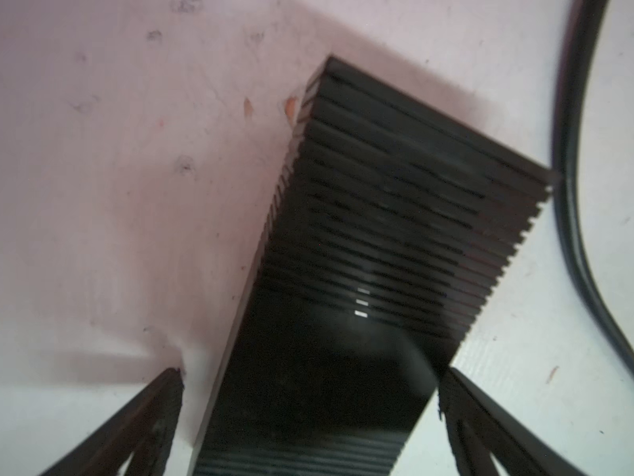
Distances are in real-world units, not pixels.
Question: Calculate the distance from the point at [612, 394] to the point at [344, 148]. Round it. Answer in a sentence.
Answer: A straight line from the point at [612, 394] to the point at [344, 148] would be 7 inches long.

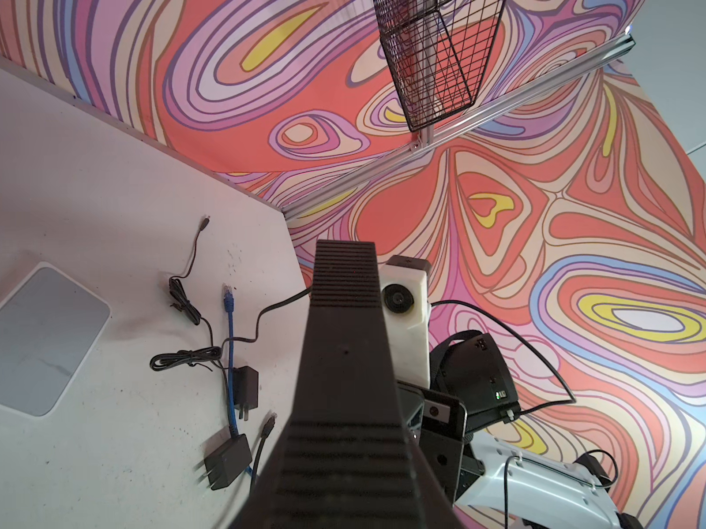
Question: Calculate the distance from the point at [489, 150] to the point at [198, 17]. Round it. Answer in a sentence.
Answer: A straight line from the point at [489, 150] to the point at [198, 17] would be 28 inches long.

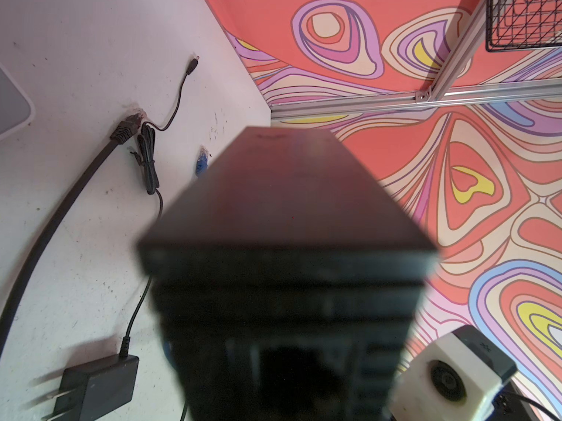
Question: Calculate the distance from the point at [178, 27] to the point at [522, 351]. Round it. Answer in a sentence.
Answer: A straight line from the point at [178, 27] to the point at [522, 351] would be 36 inches long.

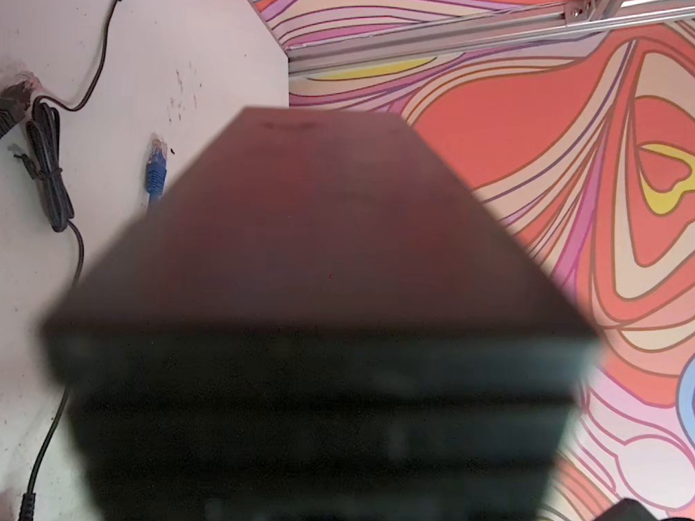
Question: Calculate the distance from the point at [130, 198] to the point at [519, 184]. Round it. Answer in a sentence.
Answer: A straight line from the point at [130, 198] to the point at [519, 184] would be 22 inches long.

